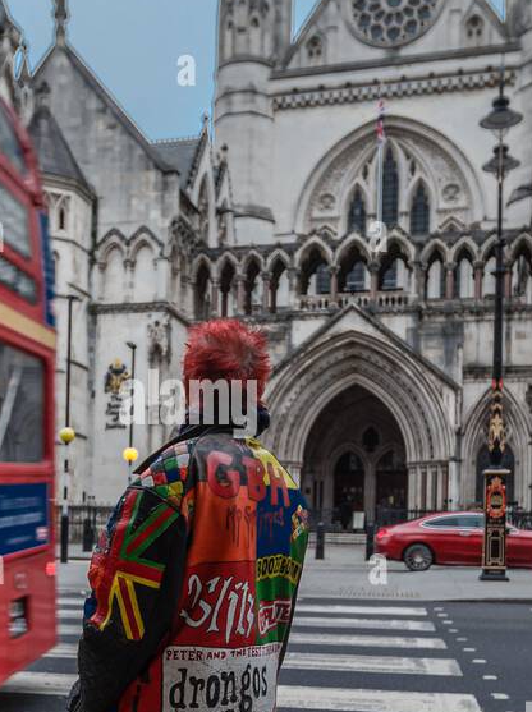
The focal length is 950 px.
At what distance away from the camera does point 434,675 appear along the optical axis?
786 centimetres

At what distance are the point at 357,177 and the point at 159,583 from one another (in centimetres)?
4272

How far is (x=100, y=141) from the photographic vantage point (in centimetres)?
3804

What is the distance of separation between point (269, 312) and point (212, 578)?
36.7 meters

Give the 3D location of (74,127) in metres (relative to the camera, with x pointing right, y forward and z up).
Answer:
(-7.58, 38.15, 8.89)

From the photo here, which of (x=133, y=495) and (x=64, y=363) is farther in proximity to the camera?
(x=64, y=363)

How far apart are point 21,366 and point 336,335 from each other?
29.6m

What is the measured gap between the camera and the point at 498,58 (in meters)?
42.2

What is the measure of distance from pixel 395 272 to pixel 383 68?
9202 millimetres

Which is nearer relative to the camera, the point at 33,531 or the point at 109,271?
the point at 33,531

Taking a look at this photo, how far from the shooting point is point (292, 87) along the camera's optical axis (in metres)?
44.1

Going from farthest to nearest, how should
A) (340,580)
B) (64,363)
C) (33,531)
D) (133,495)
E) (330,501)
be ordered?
(330,501), (64,363), (340,580), (33,531), (133,495)

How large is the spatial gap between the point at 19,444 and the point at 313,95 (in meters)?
39.9

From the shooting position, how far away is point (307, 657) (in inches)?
329

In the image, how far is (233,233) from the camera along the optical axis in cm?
4192

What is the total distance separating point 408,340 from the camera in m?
35.7

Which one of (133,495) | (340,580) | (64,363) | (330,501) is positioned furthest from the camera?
(330,501)

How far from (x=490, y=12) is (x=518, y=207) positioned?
9481 millimetres

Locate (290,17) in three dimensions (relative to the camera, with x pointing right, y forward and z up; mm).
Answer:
(1010, 46222, 15436)

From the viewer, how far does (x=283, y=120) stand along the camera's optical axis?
4425 cm

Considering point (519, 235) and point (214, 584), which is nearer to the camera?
point (214, 584)

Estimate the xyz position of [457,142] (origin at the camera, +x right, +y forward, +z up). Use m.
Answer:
(8.02, 42.68, 8.92)

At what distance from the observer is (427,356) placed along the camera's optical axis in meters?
35.5
